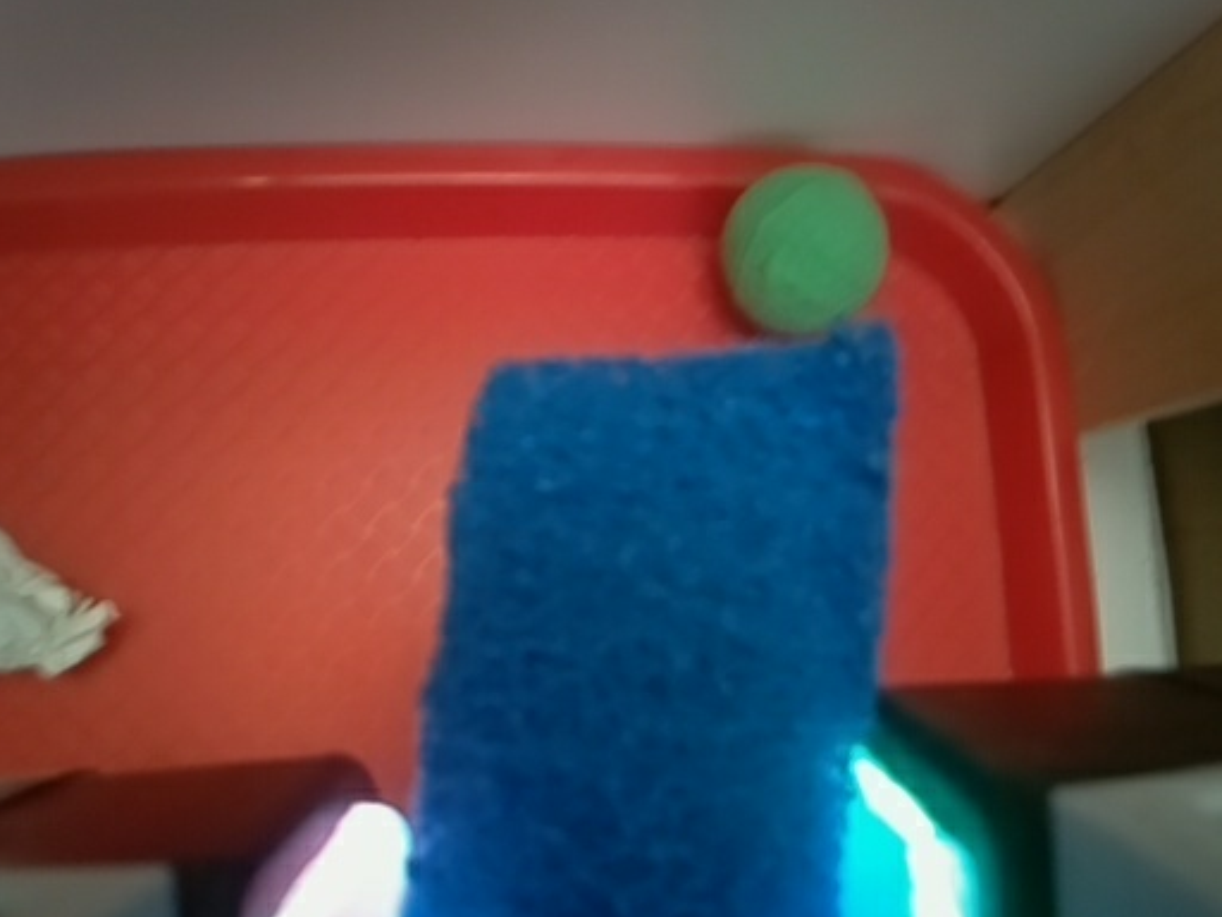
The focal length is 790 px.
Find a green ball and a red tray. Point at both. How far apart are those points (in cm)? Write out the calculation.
Green ball: pixel (805, 235), depth ~ 18.3 cm
Red tray: pixel (196, 366), depth ~ 19.4 cm
Offset in the image plane ~ 15.3 cm
Depth offset = 19.4 - 18.3 = 1.1 cm
Distance = sqrt(offset in the image plane**2 + depth offset**2) = sqrt(15.3**2 + 1.1**2) = 15.3 cm
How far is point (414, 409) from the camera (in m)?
0.201
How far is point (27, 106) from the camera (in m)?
0.169
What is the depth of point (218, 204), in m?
0.191
